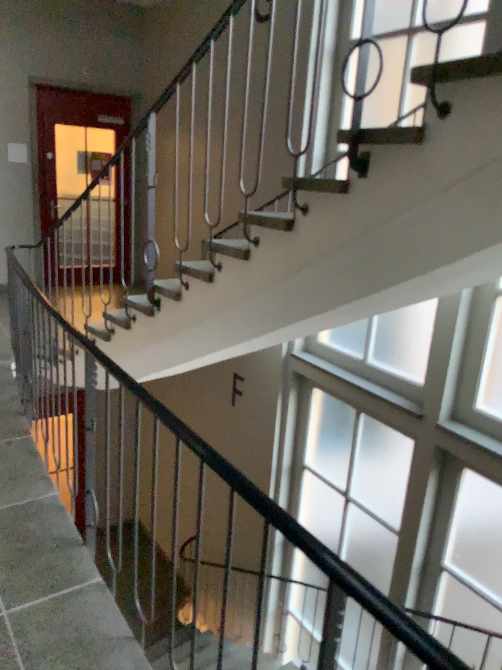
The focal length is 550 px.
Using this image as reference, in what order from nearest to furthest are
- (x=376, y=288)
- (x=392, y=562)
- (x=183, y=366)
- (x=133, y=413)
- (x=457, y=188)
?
(x=457, y=188)
(x=133, y=413)
(x=376, y=288)
(x=183, y=366)
(x=392, y=562)

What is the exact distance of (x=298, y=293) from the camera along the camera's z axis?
2463mm

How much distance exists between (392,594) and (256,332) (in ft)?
8.97

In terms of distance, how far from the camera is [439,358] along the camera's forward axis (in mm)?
3857

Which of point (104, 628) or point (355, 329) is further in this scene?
point (355, 329)

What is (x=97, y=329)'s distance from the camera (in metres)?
3.71

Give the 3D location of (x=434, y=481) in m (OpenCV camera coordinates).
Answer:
(1.37, 1.15, 4.07)

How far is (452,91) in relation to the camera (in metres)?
1.56

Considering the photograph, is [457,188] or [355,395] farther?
[355,395]

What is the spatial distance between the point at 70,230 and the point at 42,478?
6.29ft

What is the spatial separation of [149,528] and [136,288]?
1.83 m

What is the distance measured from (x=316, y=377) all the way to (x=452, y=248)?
10.1ft

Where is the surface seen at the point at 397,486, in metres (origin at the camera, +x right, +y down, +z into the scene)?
(1.28, 1.38, 4.73)

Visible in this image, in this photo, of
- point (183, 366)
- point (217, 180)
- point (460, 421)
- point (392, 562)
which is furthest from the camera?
point (392, 562)

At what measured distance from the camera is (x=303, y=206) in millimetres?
2188

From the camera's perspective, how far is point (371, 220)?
1.87m

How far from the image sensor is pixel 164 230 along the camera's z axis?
2986 mm

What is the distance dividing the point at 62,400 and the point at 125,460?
870 mm

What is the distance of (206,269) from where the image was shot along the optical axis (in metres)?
2.77

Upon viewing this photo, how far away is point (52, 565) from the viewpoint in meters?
2.22

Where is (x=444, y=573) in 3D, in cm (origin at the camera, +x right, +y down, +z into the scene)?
(146, 184, 410)

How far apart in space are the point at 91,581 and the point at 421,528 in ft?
9.35

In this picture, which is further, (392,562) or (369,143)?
(392,562)
